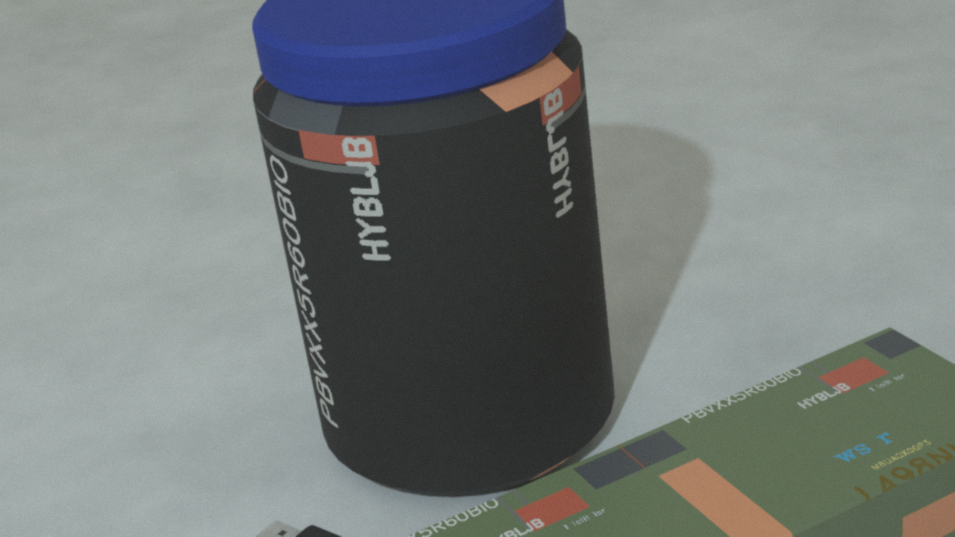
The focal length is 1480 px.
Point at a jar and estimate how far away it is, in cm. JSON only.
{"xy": [439, 233], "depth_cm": 35.2}
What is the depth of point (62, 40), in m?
0.792
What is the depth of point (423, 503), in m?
0.396
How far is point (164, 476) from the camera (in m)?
0.422
